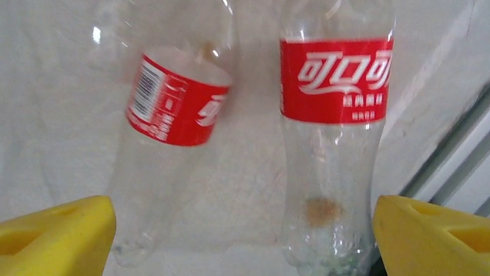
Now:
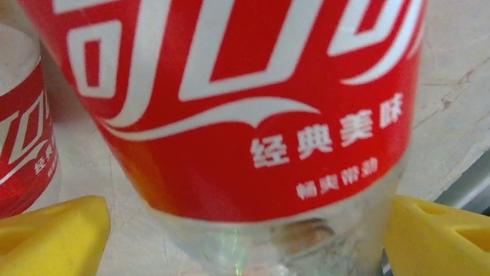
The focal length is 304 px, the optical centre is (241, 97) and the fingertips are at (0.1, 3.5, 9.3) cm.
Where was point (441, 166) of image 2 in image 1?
[402, 169]
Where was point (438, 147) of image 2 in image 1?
[402, 157]
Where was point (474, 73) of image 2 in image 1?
[415, 120]
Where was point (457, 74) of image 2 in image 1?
[408, 119]
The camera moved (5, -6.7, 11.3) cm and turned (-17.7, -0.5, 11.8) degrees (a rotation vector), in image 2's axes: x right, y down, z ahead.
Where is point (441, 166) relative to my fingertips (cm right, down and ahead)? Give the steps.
Same point in image 1: (402, 169)
Lens distortion: small
With the camera's turn undone = (402, 169) rotated by (17.7, 0.5, -11.8) degrees = (406, 40)
Disparity in y = 40 - 166 = -126 px
Pixels from centre = 40 - 97 = -57 px
Depth = (focal length * move down - pixels from centre * move ahead) / disparity = (304 * (-6.7) - (-57) * 11.3) / (-126) = (-2036.8 - (-644.1)) / (-126) = -1392.7 / (-126) = 11.1 cm
Right of the camera = (x - centre x) * depth / focal length = (441 - 241) * 11.1 / 304 = 7.3 cm
Down from the camera = (y - centre y) * depth / focal length = (166 - 97) * 11.1 / 304 = 2.5 cm
From the fingertips = (right, down, depth) - fingertips = (7.3, 2.5, 11.1) - (0.1, 3.5, 9.3) = (7.2, -1.0, 1.8) cm
If I closed now, would that point be between the fingertips? no
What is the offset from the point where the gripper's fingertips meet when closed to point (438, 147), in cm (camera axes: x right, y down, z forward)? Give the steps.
Same point in image 1: (402, 157)
Lens distortion: small
With the camera's turn undone = (402, 157) rotated by (17.7, 0.5, -11.8) degrees = (405, 28)
Disparity in y = 28 - 147 = -119 px
Pixels from centre = 28 - 97 = -69 px
Depth = (focal length * move down - pixels from centre * move ahead) / disparity = (304 * (-6.7) - (-69) * 11.3) / (-119) = (-2036.8 - (-779.7)) / (-119) = -1257.1 / (-119) = 10.6 cm
Right of the camera = (x - centre x) * depth / focal length = (438 - 241) * 10.6 / 304 = 6.9 cm
Down from the camera = (y - centre y) * depth / focal length = (147 - 97) * 10.6 / 304 = 1.7 cm
From the fingertips = (right, down, depth) - fingertips = (6.9, 1.7, 10.6) - (0.1, 3.5, 9.3) = (6.8, -1.8, 1.3) cm
If I closed now, would that point be between the fingertips? no
